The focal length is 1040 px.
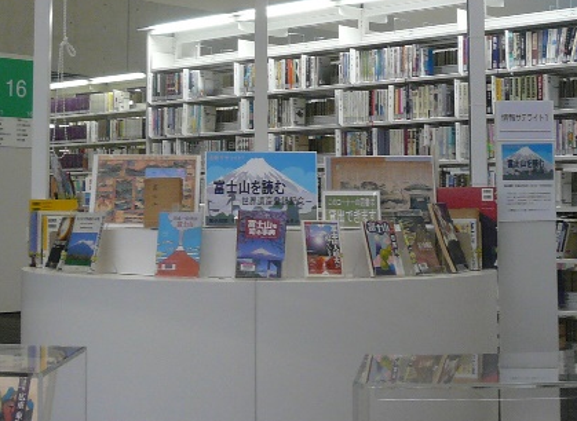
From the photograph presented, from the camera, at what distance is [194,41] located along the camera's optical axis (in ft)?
34.6

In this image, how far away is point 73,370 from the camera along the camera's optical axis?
93.0 inches

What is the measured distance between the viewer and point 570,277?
7676mm

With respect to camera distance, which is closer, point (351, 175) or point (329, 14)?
point (351, 175)

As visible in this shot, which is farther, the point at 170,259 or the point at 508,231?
the point at 508,231

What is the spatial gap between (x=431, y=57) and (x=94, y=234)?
5.00 metres

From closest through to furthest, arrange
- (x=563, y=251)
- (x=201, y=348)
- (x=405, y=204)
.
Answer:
(x=201, y=348)
(x=405, y=204)
(x=563, y=251)

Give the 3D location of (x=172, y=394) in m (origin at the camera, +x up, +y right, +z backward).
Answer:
(-0.69, -0.44, -3.97)

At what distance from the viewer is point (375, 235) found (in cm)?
418

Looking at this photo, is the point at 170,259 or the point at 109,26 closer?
the point at 170,259

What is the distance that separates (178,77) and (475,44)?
6.03m

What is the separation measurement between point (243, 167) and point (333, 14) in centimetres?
517

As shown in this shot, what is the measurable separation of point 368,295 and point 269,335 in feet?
1.35

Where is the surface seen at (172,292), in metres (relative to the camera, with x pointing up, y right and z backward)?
(-0.31, -0.44, -3.98)

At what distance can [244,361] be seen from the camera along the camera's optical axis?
12.9 feet

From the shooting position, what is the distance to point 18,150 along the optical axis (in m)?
9.88

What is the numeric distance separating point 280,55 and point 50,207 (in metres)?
5.35

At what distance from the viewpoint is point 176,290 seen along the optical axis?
3.98 m

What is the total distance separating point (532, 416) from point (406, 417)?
1.63ft

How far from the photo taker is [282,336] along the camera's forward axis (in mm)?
3949

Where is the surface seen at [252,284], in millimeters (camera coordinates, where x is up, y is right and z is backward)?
(-275, -137, -3965)

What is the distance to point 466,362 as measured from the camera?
8.01ft

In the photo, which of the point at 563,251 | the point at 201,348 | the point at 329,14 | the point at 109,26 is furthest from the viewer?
the point at 109,26
